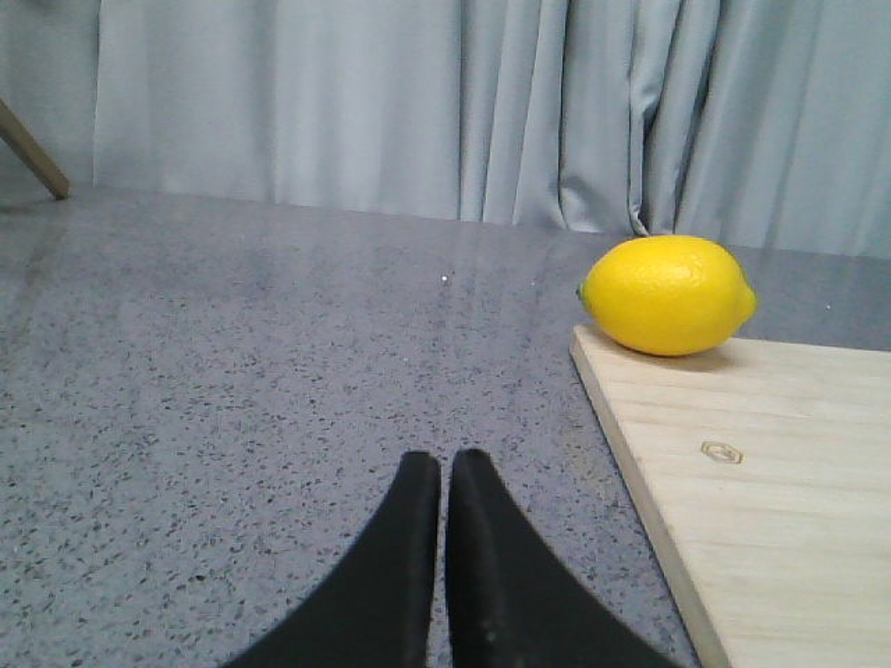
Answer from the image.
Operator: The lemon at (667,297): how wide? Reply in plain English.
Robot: That'd be about 7.9 cm.
